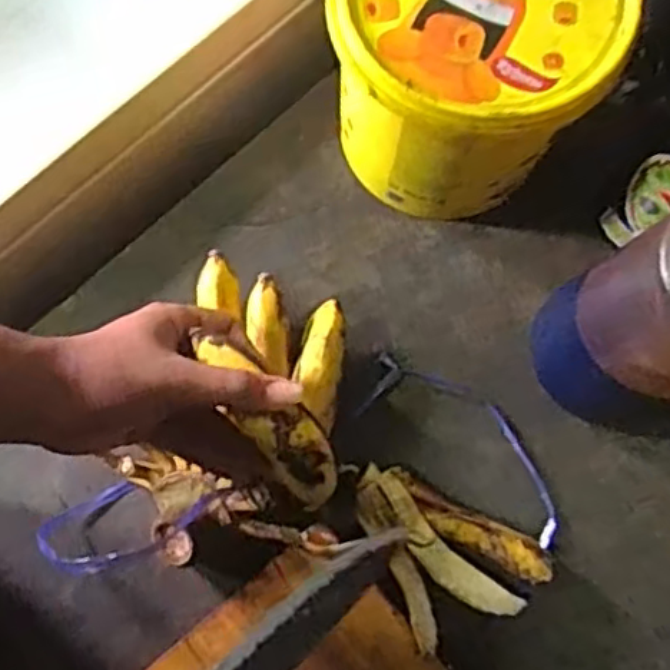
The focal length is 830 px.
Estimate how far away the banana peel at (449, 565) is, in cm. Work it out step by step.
Edges: (357, 480), (435, 650)
Real size: about 11.6 cm
Size in the image = sqrt((435 - 357)^2 + (650 - 480)^2) = 187 px
Depth = focal length * real size / size in the image = 830 * 11.6 / 187 = 51.5 cm
